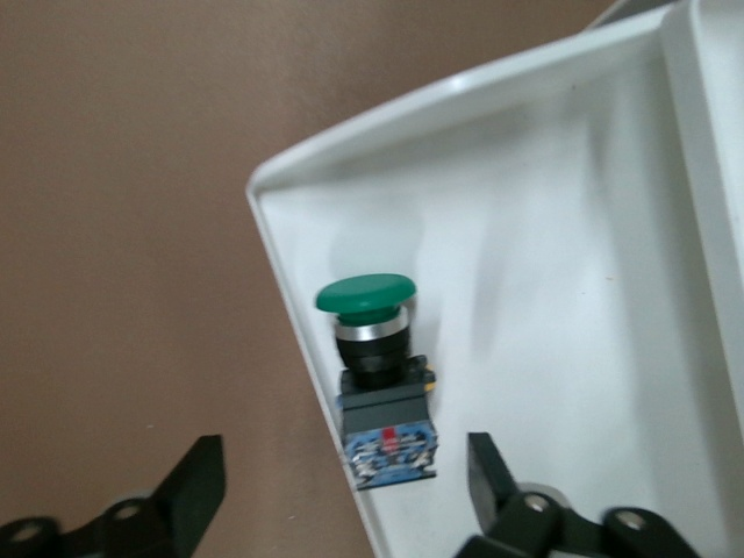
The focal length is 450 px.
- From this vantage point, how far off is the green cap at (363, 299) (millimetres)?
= 164
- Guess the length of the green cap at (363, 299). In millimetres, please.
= 37
